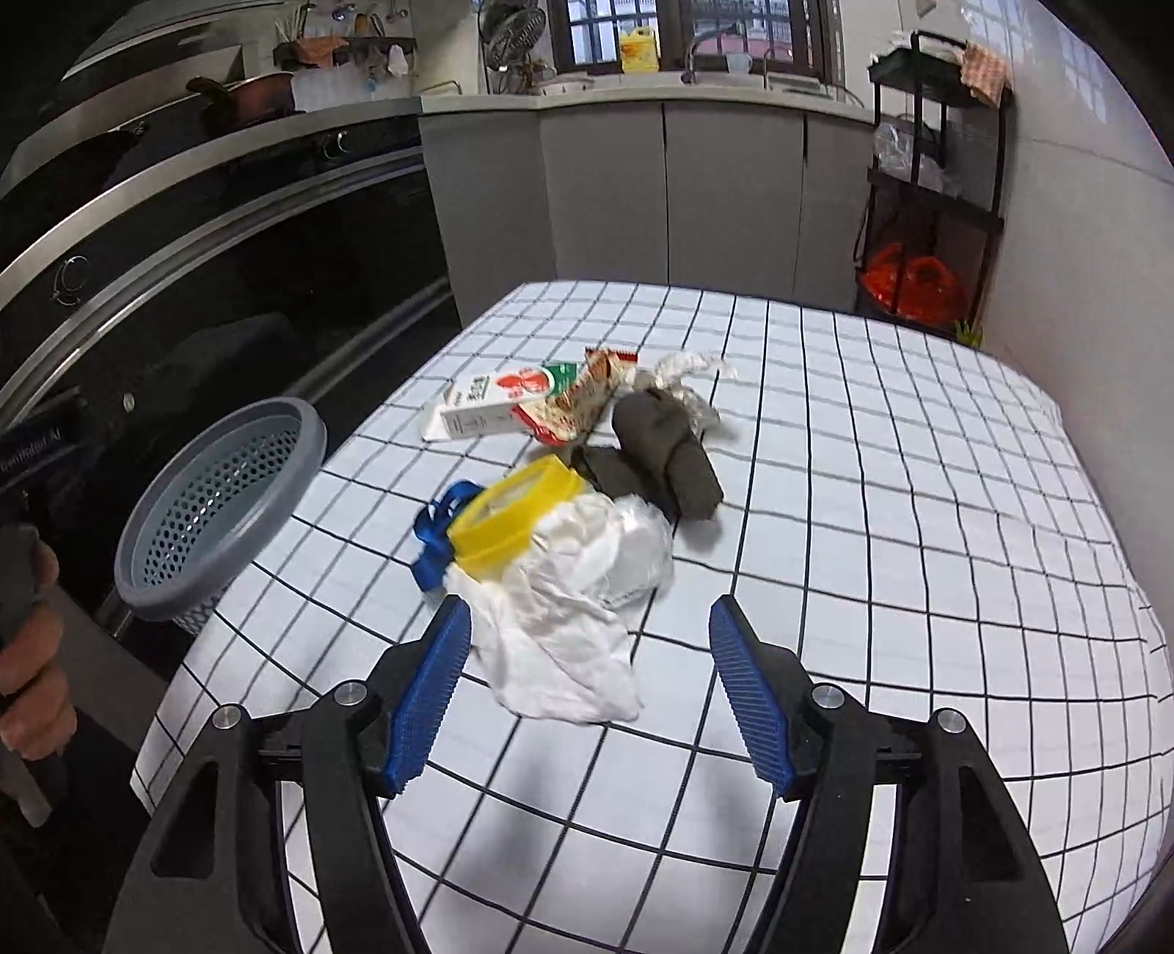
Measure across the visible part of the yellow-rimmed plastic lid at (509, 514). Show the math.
Physical span ≈ 7.1 cm
Endpoints: (459, 565), (561, 462)
Span in pixels = √((561 − 459)² + (565 − 462)²) = 145 px
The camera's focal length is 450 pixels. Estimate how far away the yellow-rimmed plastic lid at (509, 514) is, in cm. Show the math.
Depth = focal length × physical span / span in pixels = 450 × 7.1 / 145 = 22.0 cm
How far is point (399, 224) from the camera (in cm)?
66.0
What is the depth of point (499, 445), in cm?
32.1
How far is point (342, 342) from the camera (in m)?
0.634
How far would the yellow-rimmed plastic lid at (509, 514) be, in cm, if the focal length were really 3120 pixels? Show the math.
Depth = focal length × physical span / span in pixels = 3120 × 7.1 / 145 = 152.8 cm
